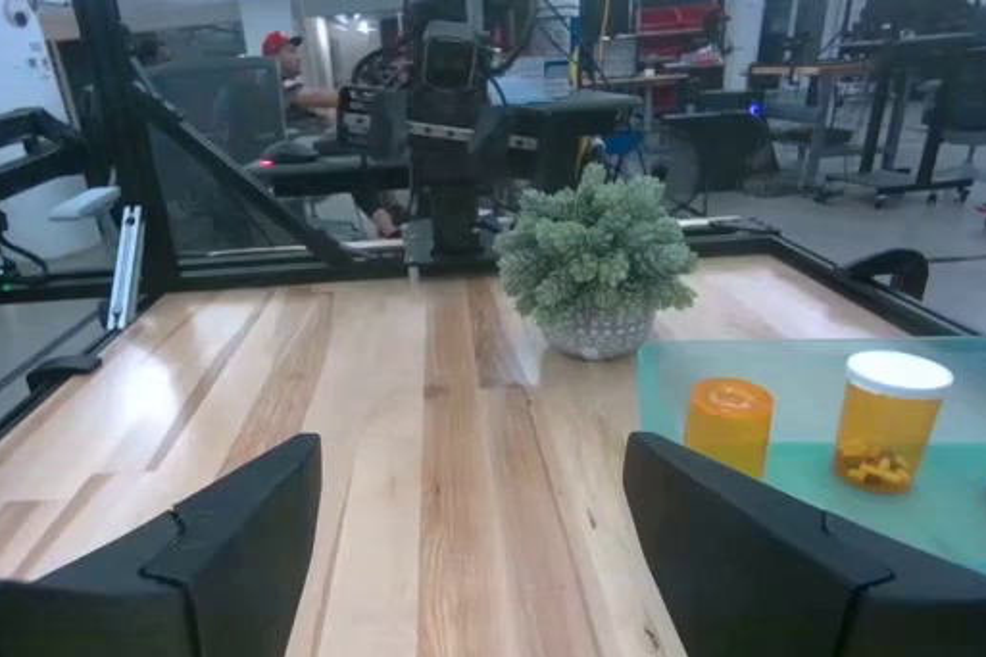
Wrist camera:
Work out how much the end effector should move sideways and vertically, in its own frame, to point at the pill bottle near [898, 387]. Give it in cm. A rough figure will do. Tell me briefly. You'd move 24 cm right and 7 cm down.
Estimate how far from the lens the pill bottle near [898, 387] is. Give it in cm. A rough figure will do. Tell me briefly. 32 cm, roughly.
